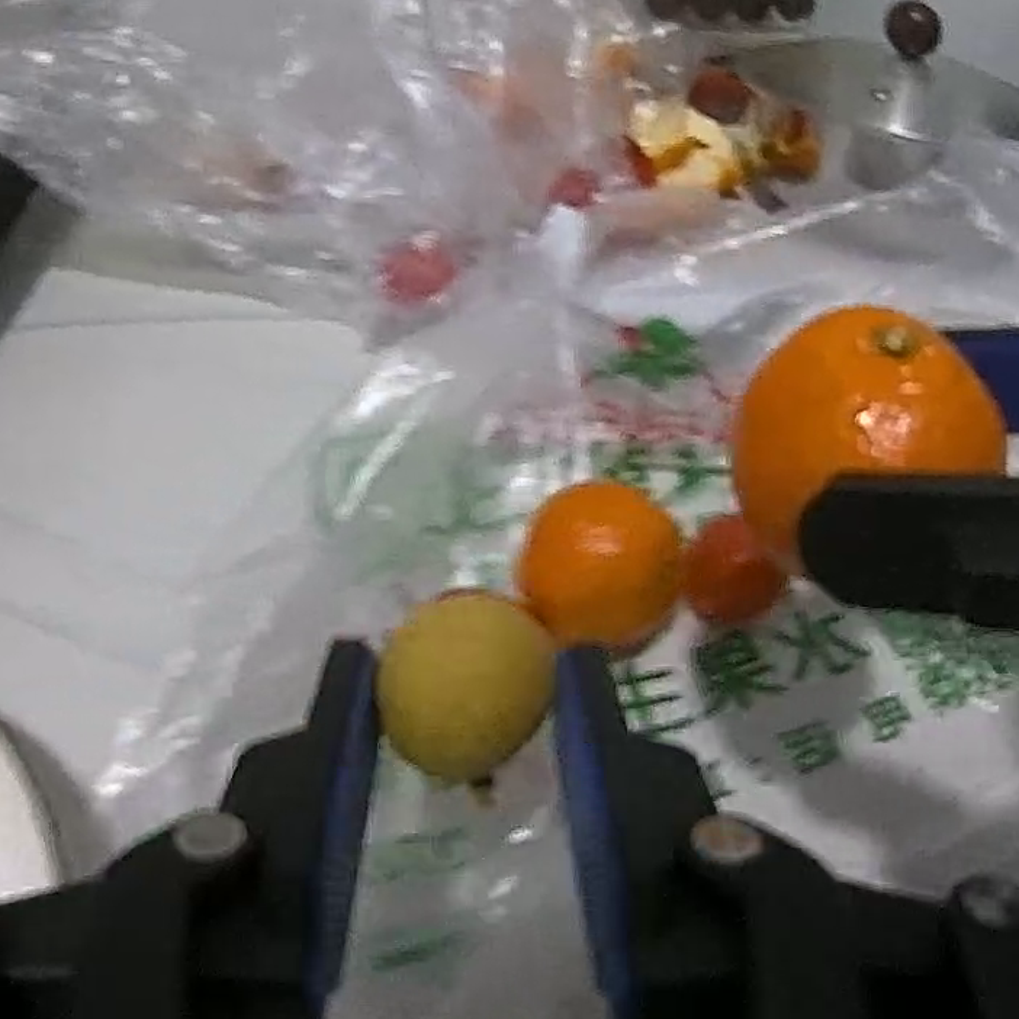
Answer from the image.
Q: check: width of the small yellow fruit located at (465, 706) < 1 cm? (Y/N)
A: N
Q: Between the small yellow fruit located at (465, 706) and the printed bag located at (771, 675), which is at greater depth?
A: printed bag
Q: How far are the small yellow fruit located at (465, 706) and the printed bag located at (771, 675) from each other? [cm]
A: 12.1
